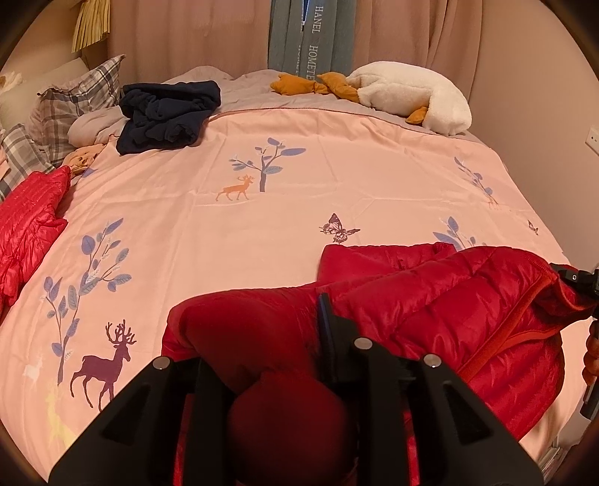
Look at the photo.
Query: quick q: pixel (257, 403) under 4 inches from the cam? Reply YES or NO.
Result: YES
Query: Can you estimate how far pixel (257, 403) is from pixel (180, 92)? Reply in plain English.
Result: From pixel (180, 92) to pixel (257, 403) it is 25.8 inches.
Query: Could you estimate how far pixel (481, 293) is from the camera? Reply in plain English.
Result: The estimated depth of pixel (481, 293) from the camera is 5.1 inches.
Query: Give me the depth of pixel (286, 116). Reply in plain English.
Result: The z-distance from the camera to pixel (286, 116) is 20.8 inches.
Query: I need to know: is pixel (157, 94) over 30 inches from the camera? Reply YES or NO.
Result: NO
